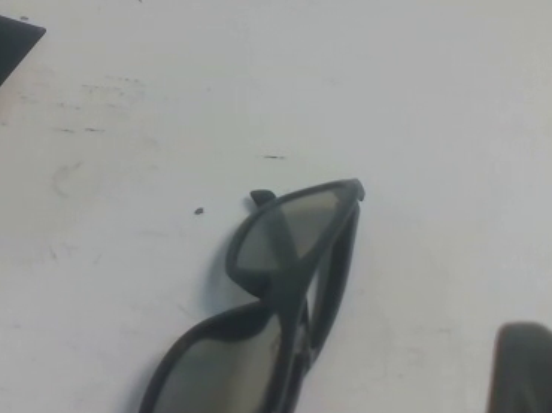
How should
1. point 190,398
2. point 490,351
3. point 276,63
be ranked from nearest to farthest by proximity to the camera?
point 190,398 < point 490,351 < point 276,63

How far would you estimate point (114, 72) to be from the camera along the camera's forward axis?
41.7cm

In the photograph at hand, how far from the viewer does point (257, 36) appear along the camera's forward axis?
452 mm

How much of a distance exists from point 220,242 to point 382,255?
0.060 metres

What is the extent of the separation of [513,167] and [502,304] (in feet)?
0.272

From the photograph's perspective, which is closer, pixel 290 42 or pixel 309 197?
pixel 309 197

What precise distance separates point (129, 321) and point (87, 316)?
0.014m

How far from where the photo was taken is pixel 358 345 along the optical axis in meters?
0.297

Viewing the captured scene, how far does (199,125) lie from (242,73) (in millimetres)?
49

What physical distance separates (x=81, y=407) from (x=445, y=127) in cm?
21.0

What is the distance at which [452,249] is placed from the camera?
0.337m

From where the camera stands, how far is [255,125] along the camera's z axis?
391 mm

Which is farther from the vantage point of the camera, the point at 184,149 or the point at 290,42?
the point at 290,42

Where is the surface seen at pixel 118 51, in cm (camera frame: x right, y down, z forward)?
(-7.6, -7.5, 43.2)

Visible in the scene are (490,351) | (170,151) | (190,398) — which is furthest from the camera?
(170,151)

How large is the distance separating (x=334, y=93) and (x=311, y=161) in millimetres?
55

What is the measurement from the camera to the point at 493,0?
49.9cm

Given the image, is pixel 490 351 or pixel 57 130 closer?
pixel 490 351

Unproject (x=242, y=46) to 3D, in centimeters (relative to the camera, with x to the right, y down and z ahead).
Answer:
(-1.7, -7.9, 44.4)

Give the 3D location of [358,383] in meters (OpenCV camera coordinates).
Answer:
(0.026, 0.056, 0.284)

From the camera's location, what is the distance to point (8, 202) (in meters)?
0.340

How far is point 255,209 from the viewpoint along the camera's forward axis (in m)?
0.346

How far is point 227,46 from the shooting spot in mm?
443
